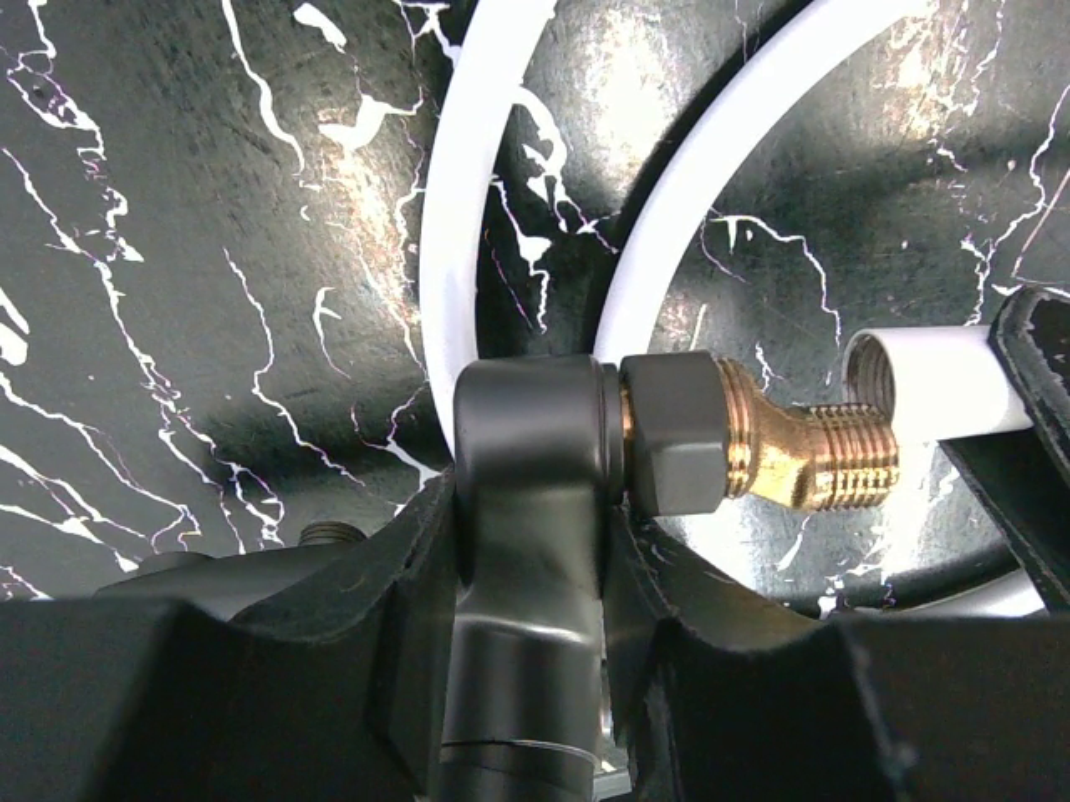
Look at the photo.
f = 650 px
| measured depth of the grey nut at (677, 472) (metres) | 0.10 |
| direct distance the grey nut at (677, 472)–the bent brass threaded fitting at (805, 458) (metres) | 0.03 |
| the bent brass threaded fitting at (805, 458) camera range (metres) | 0.11 |
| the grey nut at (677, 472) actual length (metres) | 0.03 |
